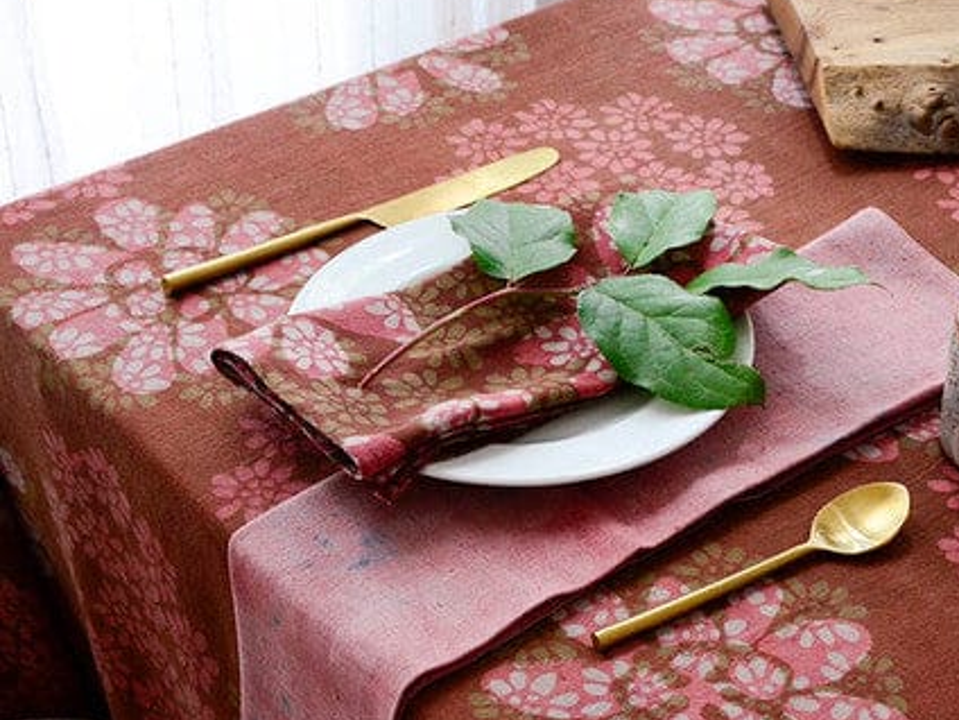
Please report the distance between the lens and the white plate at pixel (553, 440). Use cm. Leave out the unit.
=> 132.9
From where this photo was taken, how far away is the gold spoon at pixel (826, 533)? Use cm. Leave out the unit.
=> 130.7
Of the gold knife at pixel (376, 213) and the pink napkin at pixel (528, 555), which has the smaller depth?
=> pink napkin
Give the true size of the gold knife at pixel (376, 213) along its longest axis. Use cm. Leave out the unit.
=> 21.7
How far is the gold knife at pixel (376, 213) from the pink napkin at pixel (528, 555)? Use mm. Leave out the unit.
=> 277
